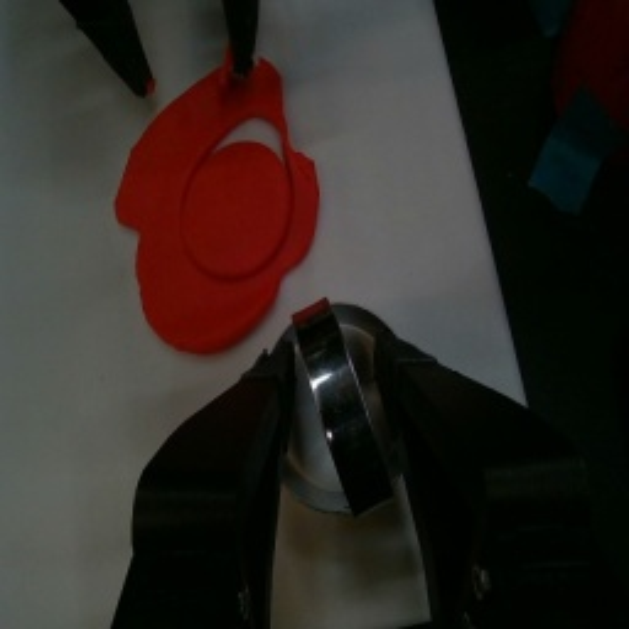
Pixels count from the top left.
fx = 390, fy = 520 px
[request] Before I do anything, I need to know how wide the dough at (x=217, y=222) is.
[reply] 8.2 cm
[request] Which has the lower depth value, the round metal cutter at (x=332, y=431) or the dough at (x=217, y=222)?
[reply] The round metal cutter
